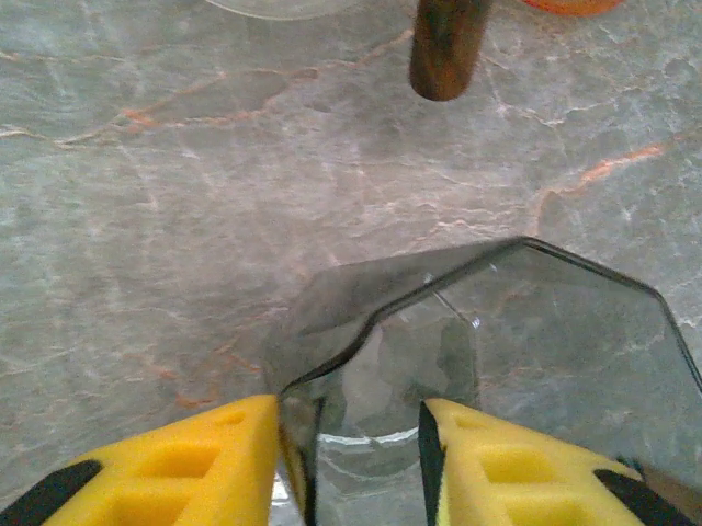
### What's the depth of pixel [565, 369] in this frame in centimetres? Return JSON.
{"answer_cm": 19}

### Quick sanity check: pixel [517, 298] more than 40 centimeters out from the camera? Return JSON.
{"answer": false}

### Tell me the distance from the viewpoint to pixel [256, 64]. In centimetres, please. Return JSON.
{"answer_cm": 17}

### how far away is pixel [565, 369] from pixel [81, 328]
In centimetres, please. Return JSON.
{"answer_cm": 19}

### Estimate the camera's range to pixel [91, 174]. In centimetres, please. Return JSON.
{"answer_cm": 15}

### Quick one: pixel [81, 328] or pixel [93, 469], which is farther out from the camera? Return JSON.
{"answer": "pixel [81, 328]"}

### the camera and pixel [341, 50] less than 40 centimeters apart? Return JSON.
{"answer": true}

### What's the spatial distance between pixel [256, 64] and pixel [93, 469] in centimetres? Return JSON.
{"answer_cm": 15}

